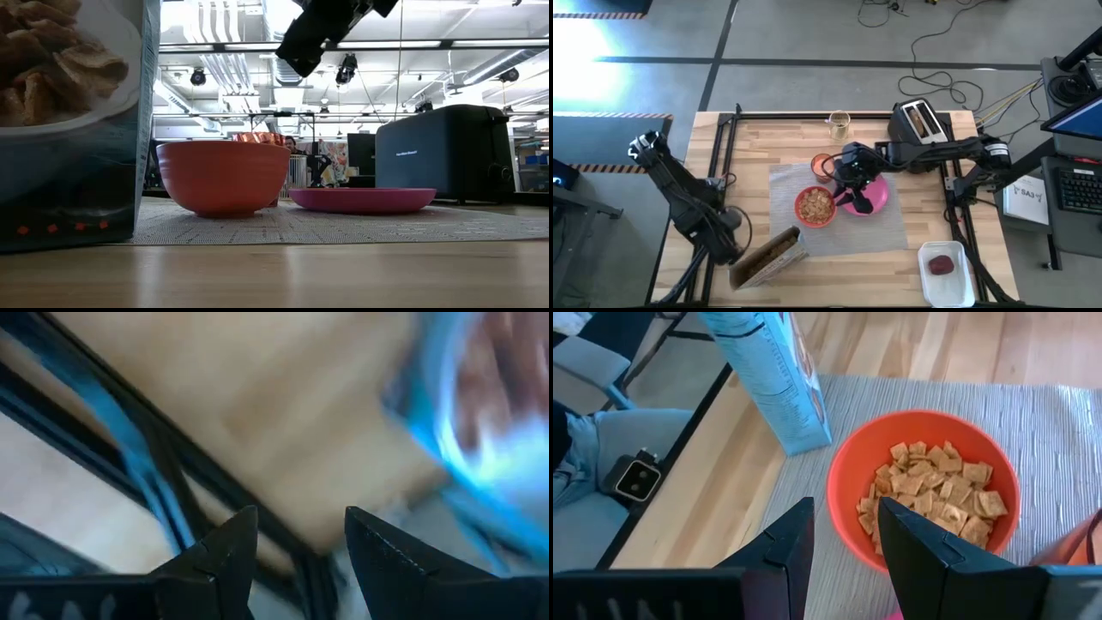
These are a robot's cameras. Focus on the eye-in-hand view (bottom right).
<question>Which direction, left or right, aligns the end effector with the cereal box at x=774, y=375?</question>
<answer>Left</answer>
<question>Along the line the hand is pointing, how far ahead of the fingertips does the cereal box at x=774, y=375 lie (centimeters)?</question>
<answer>13.6 cm</answer>
